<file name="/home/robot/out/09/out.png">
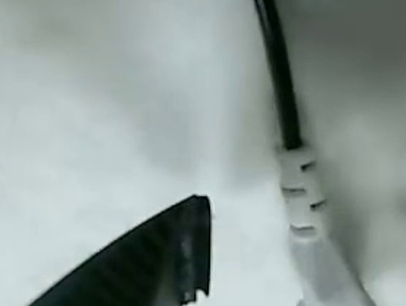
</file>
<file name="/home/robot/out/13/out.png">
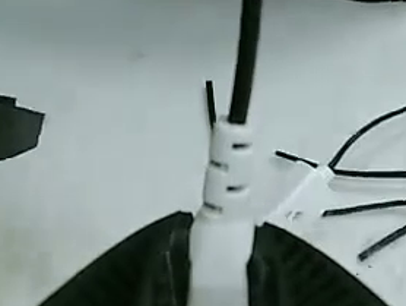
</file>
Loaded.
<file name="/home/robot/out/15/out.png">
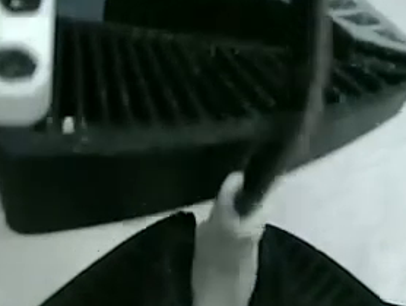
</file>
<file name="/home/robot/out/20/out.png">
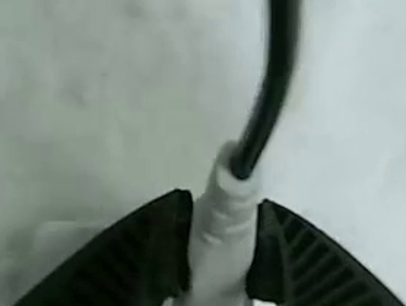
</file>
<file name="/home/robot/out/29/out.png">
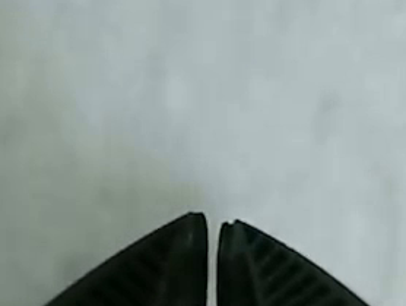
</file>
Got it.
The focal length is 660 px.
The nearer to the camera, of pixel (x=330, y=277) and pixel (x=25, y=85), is pixel (x=330, y=277).
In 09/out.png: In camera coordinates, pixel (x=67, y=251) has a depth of 150 mm.
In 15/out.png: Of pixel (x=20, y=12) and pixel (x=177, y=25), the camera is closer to pixel (x=20, y=12).
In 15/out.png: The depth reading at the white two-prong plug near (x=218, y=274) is 119 mm.
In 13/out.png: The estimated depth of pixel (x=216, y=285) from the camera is 125 mm.
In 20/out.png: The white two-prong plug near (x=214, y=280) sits 127 mm from the camera.
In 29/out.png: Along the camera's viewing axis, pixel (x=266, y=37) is 142 mm out.
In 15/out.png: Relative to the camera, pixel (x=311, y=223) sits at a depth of 323 mm.
